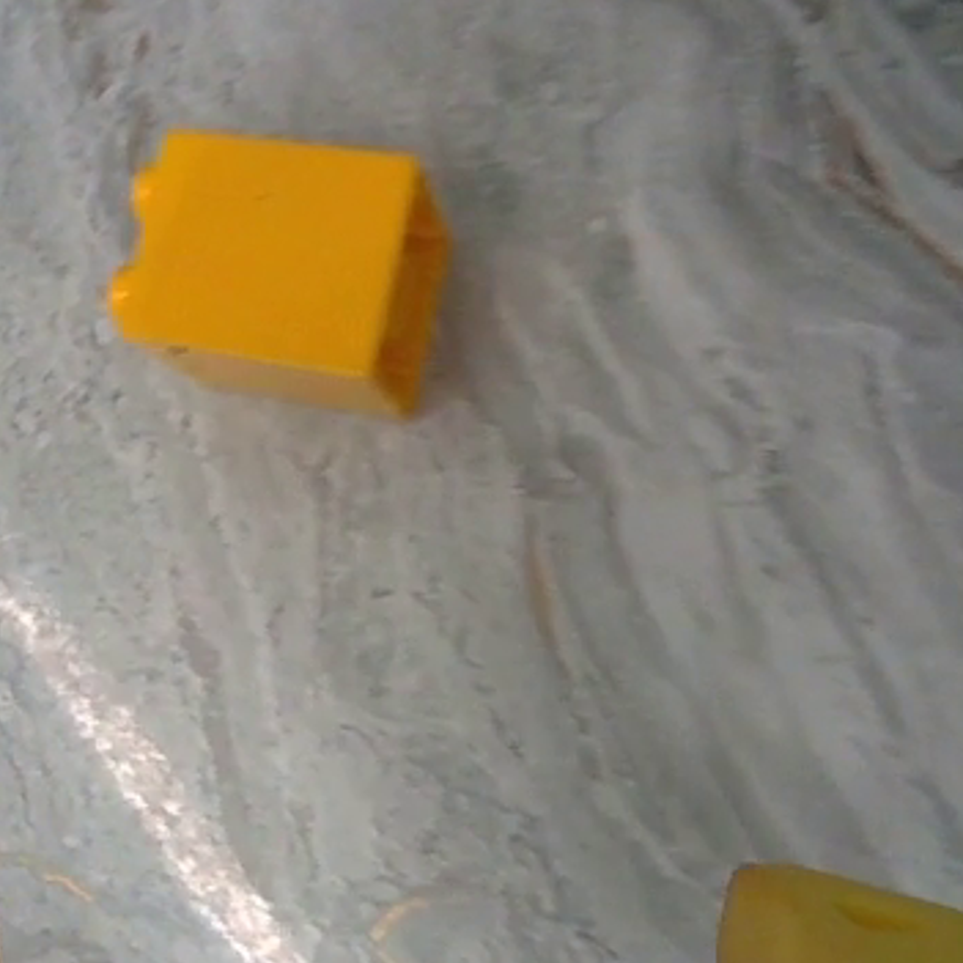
yellow-orange brick pixel: [281, 270]
